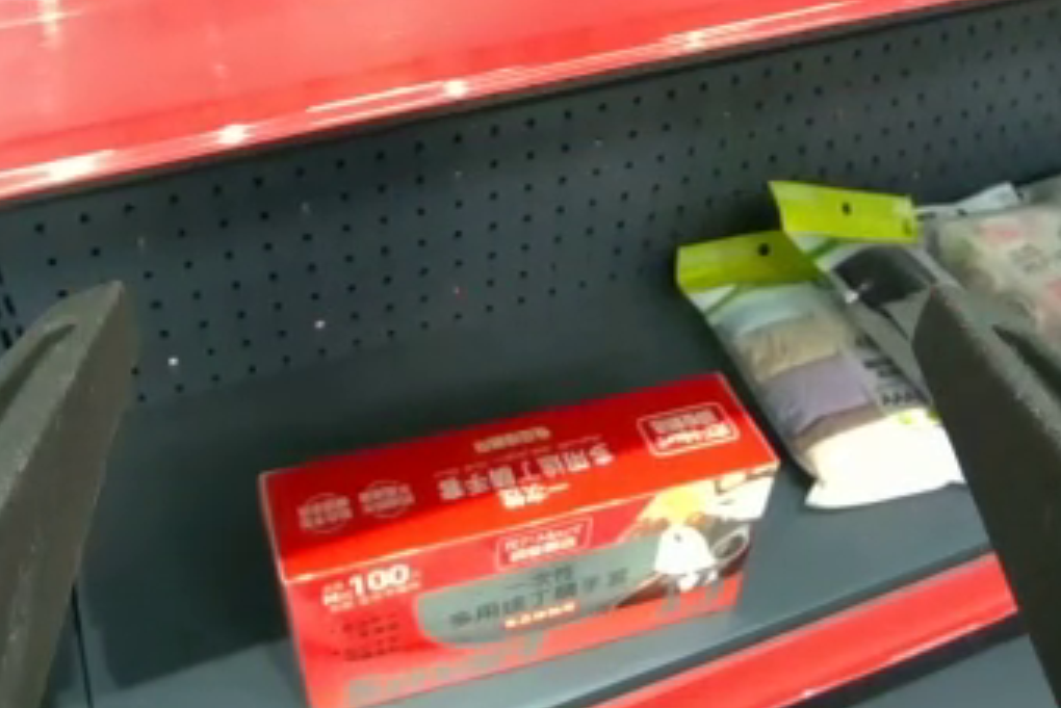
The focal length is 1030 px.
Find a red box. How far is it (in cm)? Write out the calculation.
Pixel: (528, 534)
Opposite edges: (289, 596), (767, 490)
Span in pixels = √((767 − 289)² + (596 − 490)²) = 490 px
Real span ≈ 22.9 cm
Distance from the camera = focal length × real span / span in pixels = 1030 × 22.9 / 490 = 48.1 cm
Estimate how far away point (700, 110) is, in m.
0.698
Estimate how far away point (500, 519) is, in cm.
45.9
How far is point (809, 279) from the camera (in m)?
0.708
